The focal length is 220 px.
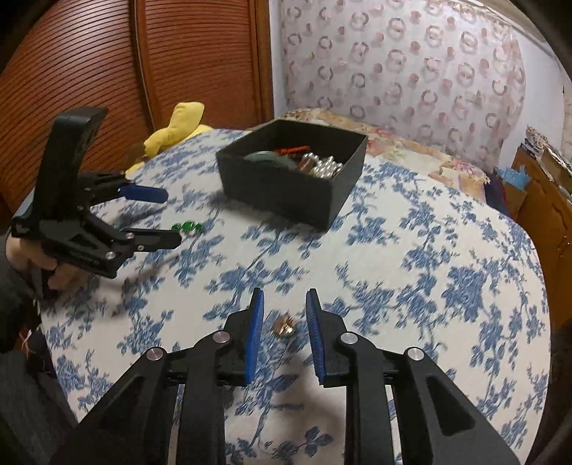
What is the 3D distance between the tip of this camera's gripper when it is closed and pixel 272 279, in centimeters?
4.3

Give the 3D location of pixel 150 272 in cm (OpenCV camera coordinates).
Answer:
(-12.5, 2.9, 17.8)

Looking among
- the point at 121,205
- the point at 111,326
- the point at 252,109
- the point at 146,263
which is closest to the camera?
the point at 111,326

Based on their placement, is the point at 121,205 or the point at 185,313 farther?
the point at 121,205

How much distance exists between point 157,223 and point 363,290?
22.6cm

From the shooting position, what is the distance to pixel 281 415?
0.101m

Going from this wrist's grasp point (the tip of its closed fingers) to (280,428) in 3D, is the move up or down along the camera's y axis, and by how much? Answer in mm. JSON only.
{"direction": "down", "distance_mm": 74}

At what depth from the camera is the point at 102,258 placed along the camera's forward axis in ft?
0.359

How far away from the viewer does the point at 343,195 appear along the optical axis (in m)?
0.206

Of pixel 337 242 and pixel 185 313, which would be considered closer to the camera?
pixel 185 313

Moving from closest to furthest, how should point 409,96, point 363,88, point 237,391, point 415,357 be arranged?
1. point 415,357
2. point 237,391
3. point 409,96
4. point 363,88

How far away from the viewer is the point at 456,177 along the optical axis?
813 mm

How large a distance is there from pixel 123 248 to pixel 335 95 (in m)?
2.184

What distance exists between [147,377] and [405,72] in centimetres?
213.8

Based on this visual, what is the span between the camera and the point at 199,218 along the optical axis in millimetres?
226

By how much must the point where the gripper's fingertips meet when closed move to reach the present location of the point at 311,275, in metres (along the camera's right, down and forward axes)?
(0.020, -0.010, 0.042)

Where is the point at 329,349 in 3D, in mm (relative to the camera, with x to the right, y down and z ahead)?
(16, 40, 73)

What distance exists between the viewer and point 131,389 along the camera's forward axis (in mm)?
44

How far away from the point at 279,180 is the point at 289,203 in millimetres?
24

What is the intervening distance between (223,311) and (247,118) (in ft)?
4.252

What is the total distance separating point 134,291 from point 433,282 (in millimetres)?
266

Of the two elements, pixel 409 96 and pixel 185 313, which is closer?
pixel 185 313

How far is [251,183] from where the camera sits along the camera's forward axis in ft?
0.684

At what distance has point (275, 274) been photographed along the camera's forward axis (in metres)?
0.173

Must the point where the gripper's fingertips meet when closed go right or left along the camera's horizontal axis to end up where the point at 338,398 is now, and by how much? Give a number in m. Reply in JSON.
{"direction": "right", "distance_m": 0.032}

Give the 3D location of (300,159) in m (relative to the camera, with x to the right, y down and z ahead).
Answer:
(0.020, -0.105, 0.269)

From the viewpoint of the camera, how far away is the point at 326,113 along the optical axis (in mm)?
1235
